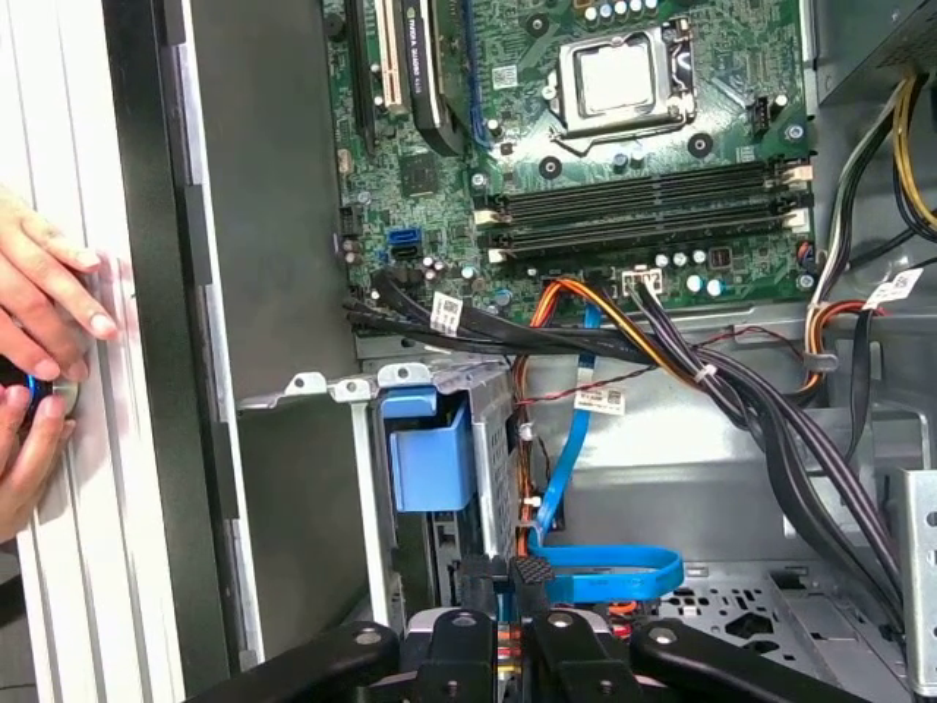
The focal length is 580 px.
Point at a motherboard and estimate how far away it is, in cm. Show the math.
Position in the image: (606, 142)
Edges: (337, 161), (808, 161)
Size in pixels = 808 - 337 = 471 px
Actual size: about 24.3 cm
Distance = focal length * actual size / size in pixels = 580 * 24.3 / 471 = 29.9 cm
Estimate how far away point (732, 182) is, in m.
0.283
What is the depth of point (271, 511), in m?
0.237
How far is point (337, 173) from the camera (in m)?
0.333
